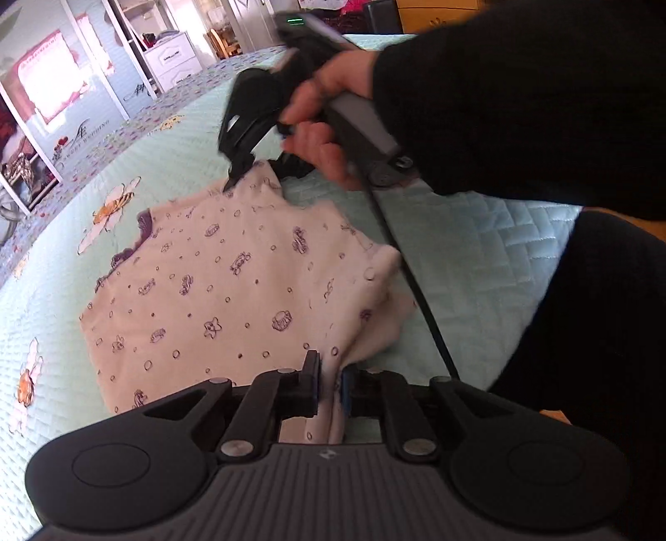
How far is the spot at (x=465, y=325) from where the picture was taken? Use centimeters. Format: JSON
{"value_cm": 15.8}
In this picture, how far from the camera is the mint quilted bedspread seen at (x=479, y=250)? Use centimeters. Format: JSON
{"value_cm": 18.0}
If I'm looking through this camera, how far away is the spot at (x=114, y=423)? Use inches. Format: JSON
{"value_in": 2.3}
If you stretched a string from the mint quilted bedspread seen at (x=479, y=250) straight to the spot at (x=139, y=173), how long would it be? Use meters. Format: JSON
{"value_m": 0.575}
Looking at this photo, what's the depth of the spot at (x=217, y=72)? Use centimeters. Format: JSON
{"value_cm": 99.9}
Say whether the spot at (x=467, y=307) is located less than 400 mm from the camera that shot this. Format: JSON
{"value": true}
